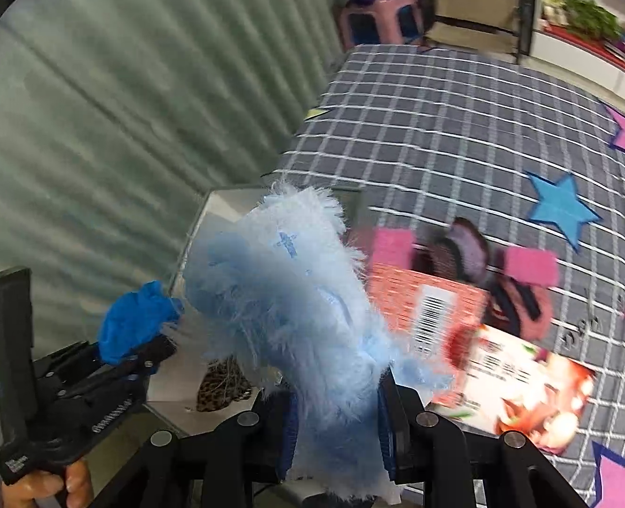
Along the camera's viewing axis, the printed packet @ (524, 387) is 18.6 cm out.
In camera coordinates, the red carton @ (430, 302) has a depth of 16.8 cm.
Of the dark slipper @ (467, 250) and point (487, 130), the more distant from the viewpoint is point (487, 130).
The estimated depth of the leopard-print cloth @ (223, 387) from the camera is 31.3 cm.
The camera's distance to the checked tabletop @ (453, 123) comes out to 38.9 cm.
In the real scene, the printed packet @ (524, 387) and the red carton @ (430, 302) are separated by 14.2 cm, point to point.
